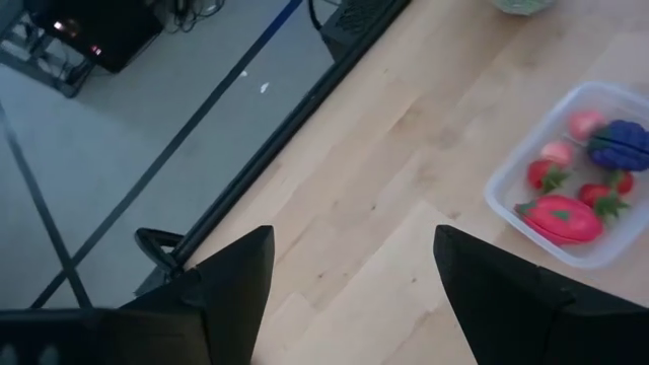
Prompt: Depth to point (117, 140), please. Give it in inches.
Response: 77.2 inches.

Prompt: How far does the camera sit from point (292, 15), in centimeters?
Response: 172.3 centimeters.

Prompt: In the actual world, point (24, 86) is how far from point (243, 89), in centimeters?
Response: 207.2 centimeters.

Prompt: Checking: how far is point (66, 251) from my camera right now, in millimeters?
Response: 1848 millimeters.

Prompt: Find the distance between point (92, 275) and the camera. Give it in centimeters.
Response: 172.3 centimeters.

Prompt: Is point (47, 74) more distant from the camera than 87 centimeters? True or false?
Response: True.

